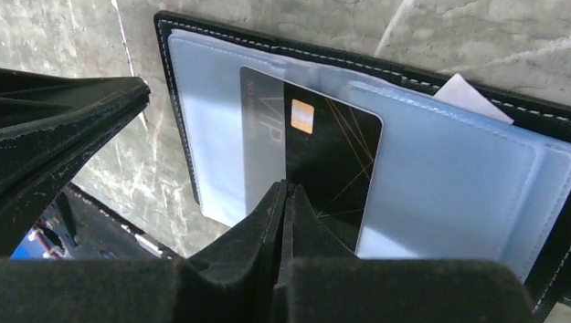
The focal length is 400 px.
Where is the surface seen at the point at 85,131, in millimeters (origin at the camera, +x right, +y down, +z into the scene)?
(-72, -11, 146)

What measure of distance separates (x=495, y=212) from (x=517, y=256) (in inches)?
0.60

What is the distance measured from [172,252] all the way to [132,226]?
0.141 feet

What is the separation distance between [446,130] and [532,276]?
50 millimetres

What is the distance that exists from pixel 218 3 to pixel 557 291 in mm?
142

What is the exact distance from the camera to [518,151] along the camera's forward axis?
3.84 inches

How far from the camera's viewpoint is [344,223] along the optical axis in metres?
0.15

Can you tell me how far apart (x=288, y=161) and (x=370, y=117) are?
41 millimetres

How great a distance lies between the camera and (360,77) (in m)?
0.12

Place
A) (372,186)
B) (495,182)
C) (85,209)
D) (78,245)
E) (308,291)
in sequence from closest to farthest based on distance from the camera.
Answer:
(308,291), (495,182), (372,186), (85,209), (78,245)

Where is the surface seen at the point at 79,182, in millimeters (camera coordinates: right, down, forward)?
(-168, 16, 331)

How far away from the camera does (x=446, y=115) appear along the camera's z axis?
0.10m

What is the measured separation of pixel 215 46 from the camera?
0.14 m

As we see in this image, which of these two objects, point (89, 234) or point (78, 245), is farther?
point (78, 245)

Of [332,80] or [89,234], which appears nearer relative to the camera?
[332,80]

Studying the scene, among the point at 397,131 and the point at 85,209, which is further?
the point at 85,209

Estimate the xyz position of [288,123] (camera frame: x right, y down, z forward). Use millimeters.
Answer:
(1, -13, 139)

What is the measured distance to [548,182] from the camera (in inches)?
3.80

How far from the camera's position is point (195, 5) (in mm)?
148

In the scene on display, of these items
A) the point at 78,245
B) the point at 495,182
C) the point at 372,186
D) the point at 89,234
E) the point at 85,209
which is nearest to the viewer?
the point at 495,182

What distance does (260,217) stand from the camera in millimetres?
106

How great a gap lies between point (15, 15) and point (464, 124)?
270 millimetres

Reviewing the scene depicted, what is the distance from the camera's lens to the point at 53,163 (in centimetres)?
13.7
